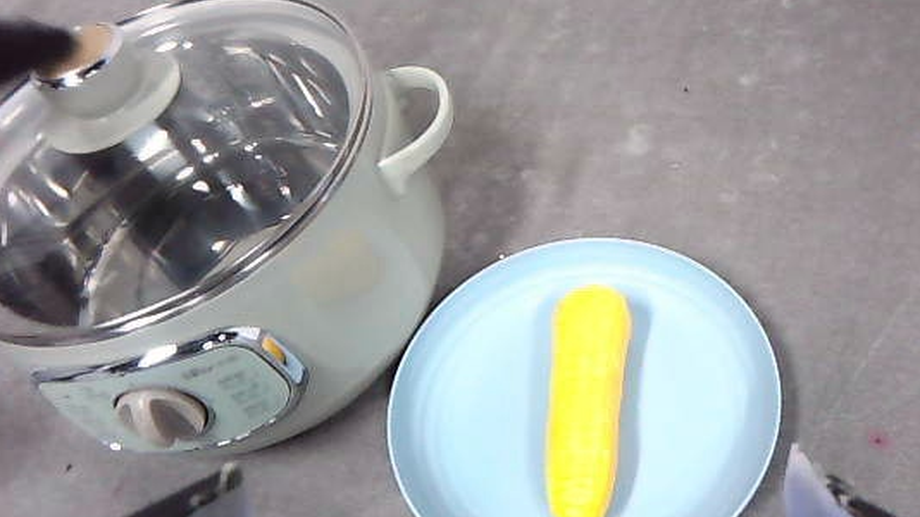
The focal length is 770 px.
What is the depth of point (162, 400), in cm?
35.4
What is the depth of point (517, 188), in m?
0.520
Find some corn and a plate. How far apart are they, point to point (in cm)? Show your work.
Corn: pixel (591, 323), depth: about 39.9 cm
Plate: pixel (703, 390), depth: about 40.3 cm
Gap in the image plane: about 6.8 cm
Depth gap = 40.3 - 39.9 = 0.4 cm
Distance = sqrt(gap in the image plane^2 + depth gap^2) = sqrt(6.8^2 + 0.4^2) = 6.8 cm
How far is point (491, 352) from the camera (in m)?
0.443
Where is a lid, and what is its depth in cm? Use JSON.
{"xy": [155, 162], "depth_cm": 47.5}
